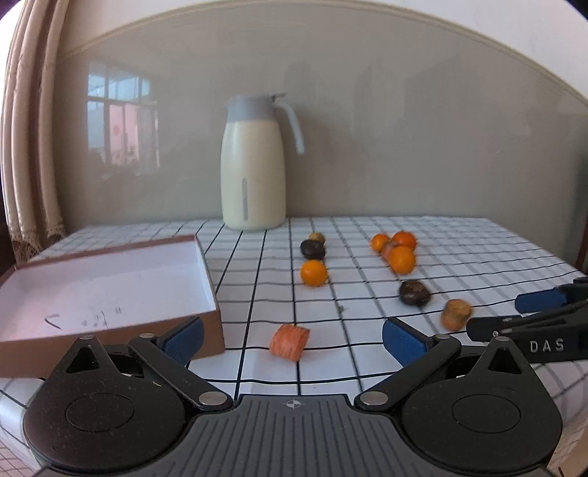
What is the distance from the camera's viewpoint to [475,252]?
17.14 inches

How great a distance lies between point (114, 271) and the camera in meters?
0.349

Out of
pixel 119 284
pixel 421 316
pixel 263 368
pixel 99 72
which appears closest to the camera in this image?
pixel 263 368

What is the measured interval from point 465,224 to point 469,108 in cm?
32.5

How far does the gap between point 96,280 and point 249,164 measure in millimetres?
337

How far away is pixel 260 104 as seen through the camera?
0.465 metres

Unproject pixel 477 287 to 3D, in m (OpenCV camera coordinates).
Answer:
(0.257, 0.048, 0.323)

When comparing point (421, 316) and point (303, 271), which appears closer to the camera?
point (421, 316)

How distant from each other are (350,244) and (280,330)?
0.951 feet

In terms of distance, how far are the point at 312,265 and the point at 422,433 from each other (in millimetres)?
291

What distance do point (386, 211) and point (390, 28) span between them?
19.21 inches

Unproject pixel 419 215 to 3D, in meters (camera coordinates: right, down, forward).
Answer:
(0.327, -0.099, 0.666)

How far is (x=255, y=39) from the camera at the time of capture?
0.493 metres

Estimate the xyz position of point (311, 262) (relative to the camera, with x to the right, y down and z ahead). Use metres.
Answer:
(0.021, 0.010, 0.340)

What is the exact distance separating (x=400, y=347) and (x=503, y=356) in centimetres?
5.2

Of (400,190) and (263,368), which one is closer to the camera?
(263,368)

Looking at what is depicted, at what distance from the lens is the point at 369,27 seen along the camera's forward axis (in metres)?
0.483

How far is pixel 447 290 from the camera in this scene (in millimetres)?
322

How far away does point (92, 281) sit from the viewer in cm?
32.8

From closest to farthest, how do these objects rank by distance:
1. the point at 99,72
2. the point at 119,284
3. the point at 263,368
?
the point at 263,368 → the point at 119,284 → the point at 99,72

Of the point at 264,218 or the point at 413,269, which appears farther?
the point at 264,218

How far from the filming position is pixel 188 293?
0.317 meters

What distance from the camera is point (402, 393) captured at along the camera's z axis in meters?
0.062
